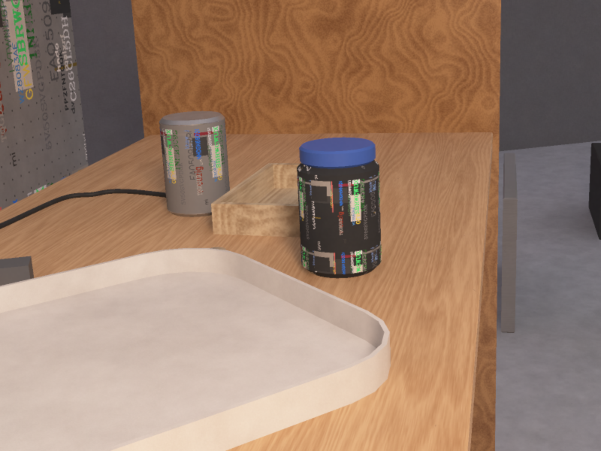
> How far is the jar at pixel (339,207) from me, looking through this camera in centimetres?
roughly 77.5 cm
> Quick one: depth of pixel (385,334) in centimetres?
roughly 61.2 cm
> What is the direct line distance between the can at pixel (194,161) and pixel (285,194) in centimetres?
roughly 13.9 cm
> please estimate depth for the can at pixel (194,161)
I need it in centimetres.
roughly 100.1 cm
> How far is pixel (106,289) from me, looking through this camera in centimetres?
roughly 79.3 cm
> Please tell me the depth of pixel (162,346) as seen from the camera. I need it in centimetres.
roughly 66.4 cm
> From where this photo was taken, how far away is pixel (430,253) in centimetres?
roughly 85.4 cm
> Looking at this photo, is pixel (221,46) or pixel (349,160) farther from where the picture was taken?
pixel (221,46)
